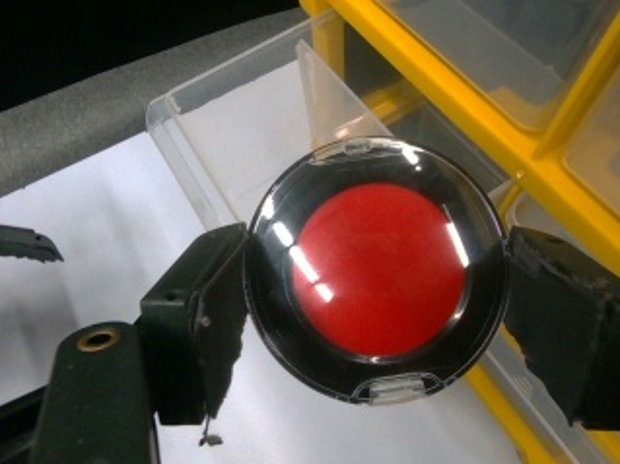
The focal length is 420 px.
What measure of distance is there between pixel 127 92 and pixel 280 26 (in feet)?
1.68

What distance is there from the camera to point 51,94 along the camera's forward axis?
1311 millimetres

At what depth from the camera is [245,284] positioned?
0.09m

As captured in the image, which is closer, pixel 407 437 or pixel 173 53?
pixel 407 437

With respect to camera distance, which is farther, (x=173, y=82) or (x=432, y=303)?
(x=173, y=82)

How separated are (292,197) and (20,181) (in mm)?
1383

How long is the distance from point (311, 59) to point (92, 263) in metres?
0.28

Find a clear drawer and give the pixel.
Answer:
(243,127)

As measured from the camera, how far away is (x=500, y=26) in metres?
0.13

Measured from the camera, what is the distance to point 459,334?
81 mm

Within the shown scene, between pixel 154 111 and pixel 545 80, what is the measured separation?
15.2 cm

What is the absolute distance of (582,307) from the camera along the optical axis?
65 mm

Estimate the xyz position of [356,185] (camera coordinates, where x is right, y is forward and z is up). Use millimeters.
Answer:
(10, 85, 9)

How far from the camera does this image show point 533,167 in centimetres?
13.2

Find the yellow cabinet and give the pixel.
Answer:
[508, 127]

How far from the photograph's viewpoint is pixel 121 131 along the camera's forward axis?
1248 mm

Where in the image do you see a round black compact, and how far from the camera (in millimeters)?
(379, 282), 84 millimeters

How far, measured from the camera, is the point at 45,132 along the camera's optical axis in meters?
1.27

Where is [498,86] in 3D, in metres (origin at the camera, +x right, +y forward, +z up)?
(0.062, 0.136, 0.048)

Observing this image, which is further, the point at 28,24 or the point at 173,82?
the point at 173,82
